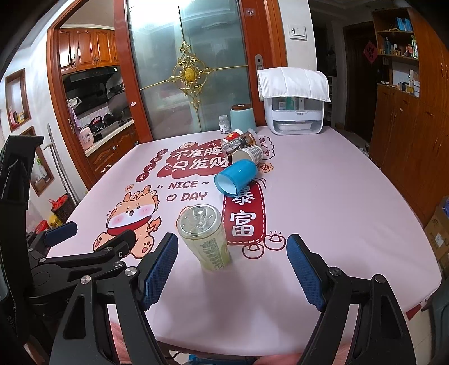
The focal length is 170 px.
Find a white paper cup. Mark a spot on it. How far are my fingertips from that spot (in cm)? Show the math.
Where the fingertips would meet: at (233, 240), depth ≈ 12.9 cm
White paper cup: at (248, 154), depth ≈ 46.1 cm
Ahead = object depth − fingertip depth = 46.1 − 12.9 = 33.2 cm
Right of the fingertips ≈ 4.4 cm
Down from the fingertips ≈ -14.0 cm
Total distance = √(ahead² + right² + down²) = √(33.2² + 4.4² + (-14.0)²) = 36.3 cm
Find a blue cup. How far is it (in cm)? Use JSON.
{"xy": [234, 177], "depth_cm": 40.1}
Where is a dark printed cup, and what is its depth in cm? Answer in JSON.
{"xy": [238, 142], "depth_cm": 54.0}
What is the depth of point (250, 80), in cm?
72.1
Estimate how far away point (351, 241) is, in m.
0.28
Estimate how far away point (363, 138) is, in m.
2.36
